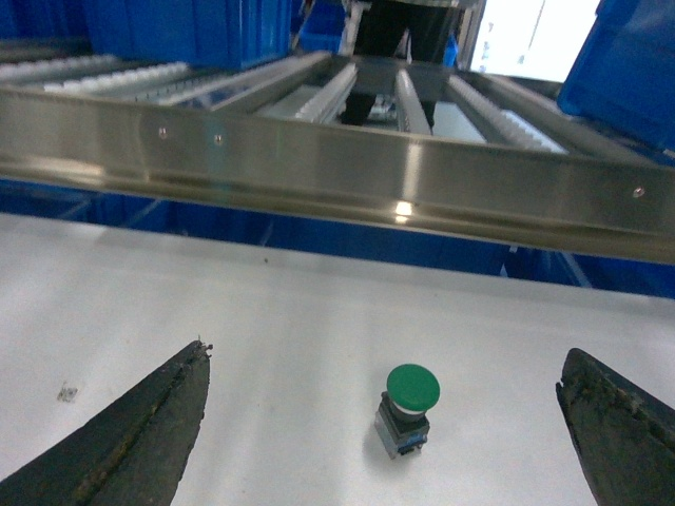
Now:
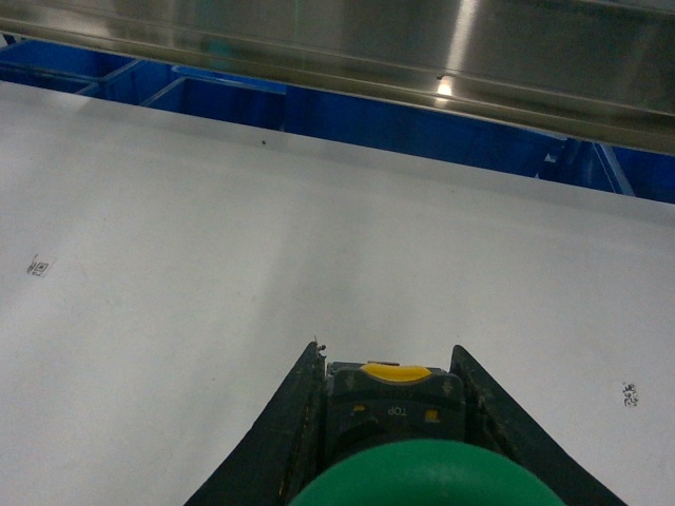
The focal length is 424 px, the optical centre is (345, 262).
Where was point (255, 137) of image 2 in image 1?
[258, 256]
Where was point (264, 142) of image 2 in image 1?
[266, 260]
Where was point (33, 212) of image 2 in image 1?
[60, 339]
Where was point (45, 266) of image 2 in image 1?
[75, 391]
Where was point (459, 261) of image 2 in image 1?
[448, 359]
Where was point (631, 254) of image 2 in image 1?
[593, 341]
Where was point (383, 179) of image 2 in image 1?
[373, 288]
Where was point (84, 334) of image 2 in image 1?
hidden
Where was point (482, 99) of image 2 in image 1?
[453, 221]
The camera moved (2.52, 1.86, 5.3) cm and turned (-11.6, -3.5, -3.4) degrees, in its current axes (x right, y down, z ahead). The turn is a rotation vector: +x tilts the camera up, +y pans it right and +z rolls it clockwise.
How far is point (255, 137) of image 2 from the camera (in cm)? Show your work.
Match in image 1: (258, 256)
Lens distortion: small
Without the rotation = (258, 256) rotated by (11.6, 3.5, 3.4) degrees = (286, 165)
Disparity in x = 286 - 255 = 31 px
Pixels from centre = 286 - 345 = -59 px
Depth = (focal length * move right - pixels from centre * move ahead) / disparity = (424 * 2.52 - (-59) * 5.3) / 31 = (1068.48 - (-312.7)) / 31 = 1381.18 / 31 = 44.6 cm
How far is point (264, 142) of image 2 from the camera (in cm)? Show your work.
Match in image 1: (266, 260)
Lens distortion: small
Without the rotation = (266, 260) rotated by (11.6, 3.5, 3.4) degrees = (294, 169)
Disparity in x = 294 - 264 = 30 px
Pixels from centre = 294 - 345 = -51 px
Depth = (focal length * move right - pixels from centre * move ahead) / disparity = (424 * 2.52 - (-51) * 5.3) / 30 = (1068.48 - (-270.3)) / 30 = 1338.78 / 30 = 44.6 cm
